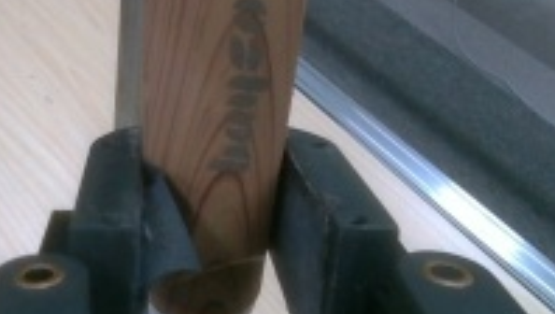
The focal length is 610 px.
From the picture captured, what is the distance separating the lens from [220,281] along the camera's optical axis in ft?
0.314

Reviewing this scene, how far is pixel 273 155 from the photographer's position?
9.2 cm

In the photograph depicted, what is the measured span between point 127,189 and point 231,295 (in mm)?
26

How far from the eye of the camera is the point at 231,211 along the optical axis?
92 millimetres

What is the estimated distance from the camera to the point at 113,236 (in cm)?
7.2

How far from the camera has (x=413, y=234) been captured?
51.5cm

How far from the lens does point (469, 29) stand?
5.716 feet

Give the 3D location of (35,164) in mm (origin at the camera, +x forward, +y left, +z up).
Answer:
(467, 195, -6)

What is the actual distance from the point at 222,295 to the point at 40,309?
0.040 m

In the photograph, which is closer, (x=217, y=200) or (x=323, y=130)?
(x=217, y=200)

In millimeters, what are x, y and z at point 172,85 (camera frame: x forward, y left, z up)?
(85, 15, 10)

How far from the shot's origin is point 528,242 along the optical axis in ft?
4.393

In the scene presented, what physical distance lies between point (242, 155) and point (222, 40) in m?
0.017

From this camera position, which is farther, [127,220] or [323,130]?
[323,130]

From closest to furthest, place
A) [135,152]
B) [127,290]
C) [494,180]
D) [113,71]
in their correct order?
[127,290], [135,152], [113,71], [494,180]

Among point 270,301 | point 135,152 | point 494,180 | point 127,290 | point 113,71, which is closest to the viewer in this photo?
point 127,290

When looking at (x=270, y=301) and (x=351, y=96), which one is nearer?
(x=270, y=301)

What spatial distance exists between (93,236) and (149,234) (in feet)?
0.037

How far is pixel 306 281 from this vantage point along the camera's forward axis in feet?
0.280

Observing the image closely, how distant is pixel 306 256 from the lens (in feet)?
0.280

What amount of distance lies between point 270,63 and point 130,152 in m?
0.027

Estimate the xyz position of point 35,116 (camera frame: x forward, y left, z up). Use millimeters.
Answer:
(496, 208, 35)

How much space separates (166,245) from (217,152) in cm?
1.6
